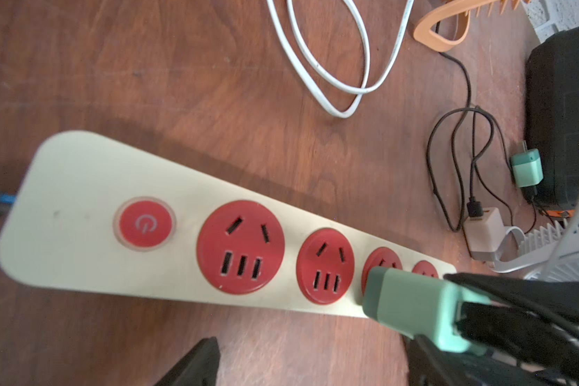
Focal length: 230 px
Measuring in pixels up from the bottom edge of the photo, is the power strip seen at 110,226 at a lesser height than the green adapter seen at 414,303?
No
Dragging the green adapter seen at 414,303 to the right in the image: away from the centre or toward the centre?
Away from the centre
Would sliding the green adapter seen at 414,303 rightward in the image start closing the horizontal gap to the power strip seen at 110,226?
No
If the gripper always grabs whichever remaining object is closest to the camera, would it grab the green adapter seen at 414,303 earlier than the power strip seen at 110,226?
No
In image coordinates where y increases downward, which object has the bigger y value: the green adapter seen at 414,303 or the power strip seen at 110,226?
The green adapter
